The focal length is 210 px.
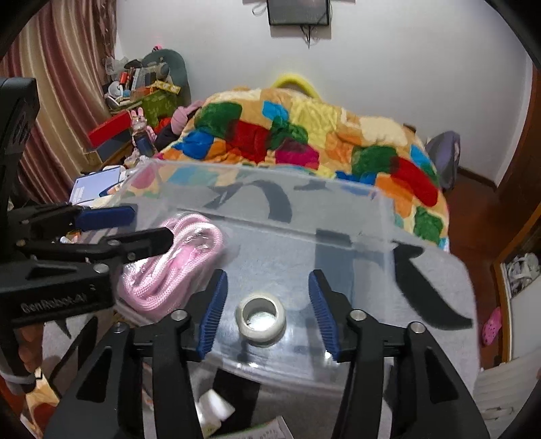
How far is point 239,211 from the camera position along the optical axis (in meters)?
0.231

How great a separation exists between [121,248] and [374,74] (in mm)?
1642

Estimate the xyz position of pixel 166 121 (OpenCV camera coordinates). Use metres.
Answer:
(-0.576, -0.600, 1.007)

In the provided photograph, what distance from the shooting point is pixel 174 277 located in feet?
0.549

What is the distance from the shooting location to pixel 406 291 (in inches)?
6.63

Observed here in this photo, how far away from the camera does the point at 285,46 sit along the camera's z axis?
41.53 inches

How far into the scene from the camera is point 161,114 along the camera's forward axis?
4.211 feet

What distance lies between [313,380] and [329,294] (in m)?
0.096

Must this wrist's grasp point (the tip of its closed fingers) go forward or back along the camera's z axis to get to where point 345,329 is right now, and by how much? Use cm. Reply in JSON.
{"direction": "back", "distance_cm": 5.8}

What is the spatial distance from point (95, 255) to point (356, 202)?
0.196 meters

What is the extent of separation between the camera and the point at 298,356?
0.142m

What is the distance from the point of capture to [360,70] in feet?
3.417

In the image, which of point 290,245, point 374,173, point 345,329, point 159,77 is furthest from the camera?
point 159,77

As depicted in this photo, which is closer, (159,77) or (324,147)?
(324,147)

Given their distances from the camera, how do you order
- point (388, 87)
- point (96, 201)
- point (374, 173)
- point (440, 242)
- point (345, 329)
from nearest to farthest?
point (345, 329)
point (440, 242)
point (374, 173)
point (96, 201)
point (388, 87)

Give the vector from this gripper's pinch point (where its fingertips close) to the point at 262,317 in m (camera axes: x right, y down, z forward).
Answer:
(-0.004, 0.040, 0.030)

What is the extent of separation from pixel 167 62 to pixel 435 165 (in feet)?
7.200

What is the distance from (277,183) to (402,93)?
1.592 m

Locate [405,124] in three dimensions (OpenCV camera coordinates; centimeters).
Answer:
(67.8, -48.2, 75.8)

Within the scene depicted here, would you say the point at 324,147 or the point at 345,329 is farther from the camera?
the point at 324,147

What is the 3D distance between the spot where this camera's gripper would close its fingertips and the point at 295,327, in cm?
6.3

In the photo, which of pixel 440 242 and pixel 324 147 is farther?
pixel 324 147

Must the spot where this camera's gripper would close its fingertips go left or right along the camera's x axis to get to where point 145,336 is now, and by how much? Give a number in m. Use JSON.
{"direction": "left", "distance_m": 0.049}

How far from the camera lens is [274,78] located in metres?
1.272

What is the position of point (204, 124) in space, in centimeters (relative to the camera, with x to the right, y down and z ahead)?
(-19.7, -31.9, 59.3)

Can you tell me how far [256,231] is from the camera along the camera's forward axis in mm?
230

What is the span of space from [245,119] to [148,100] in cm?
113.2
